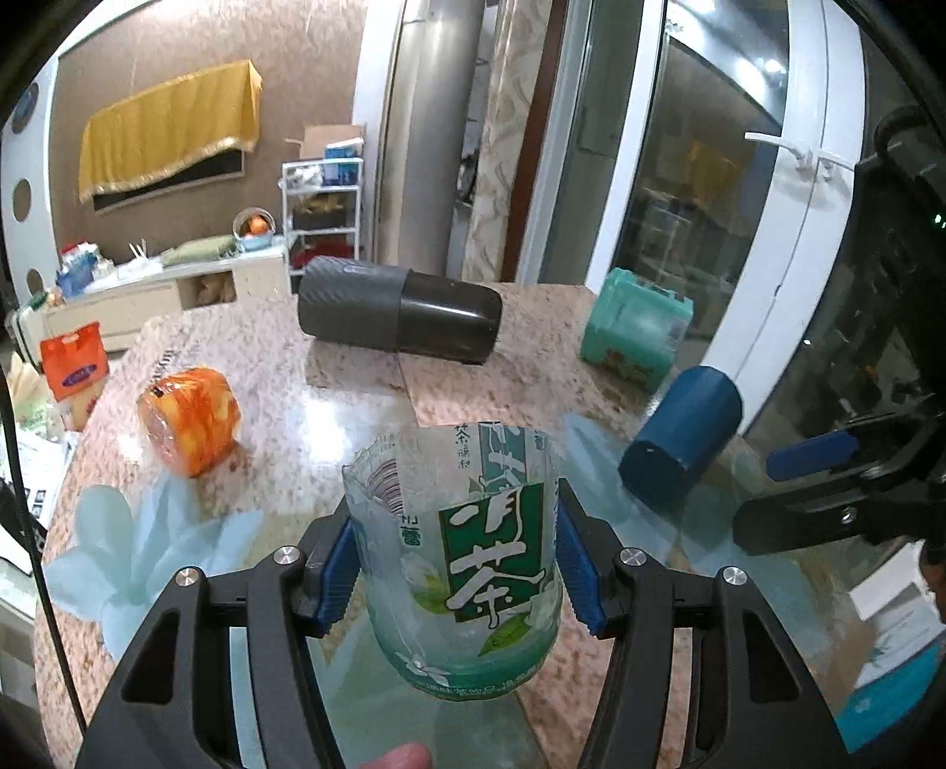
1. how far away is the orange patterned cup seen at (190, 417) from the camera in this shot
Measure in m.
0.171 metres.
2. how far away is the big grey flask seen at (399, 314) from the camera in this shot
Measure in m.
0.290 metres.
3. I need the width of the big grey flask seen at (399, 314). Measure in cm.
7.4 centimetres.
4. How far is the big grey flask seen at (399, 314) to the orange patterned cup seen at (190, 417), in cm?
18.1 centimetres.
